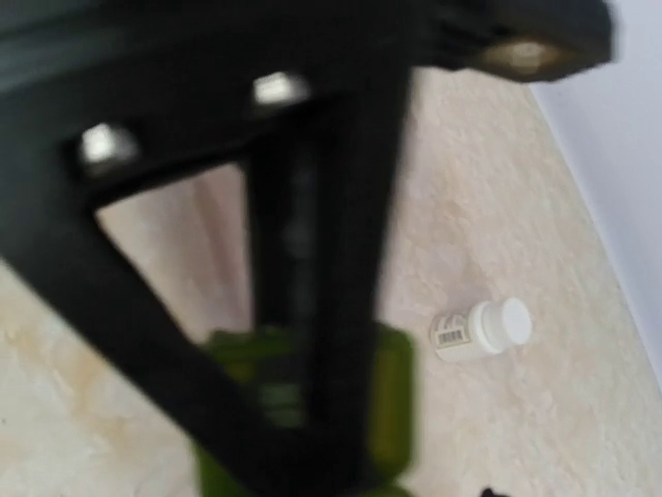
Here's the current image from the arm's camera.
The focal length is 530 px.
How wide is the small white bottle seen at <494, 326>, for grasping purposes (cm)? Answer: 3 centimeters.
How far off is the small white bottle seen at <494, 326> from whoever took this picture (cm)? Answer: 30 centimeters.
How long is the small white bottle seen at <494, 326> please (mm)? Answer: 64 millimeters.
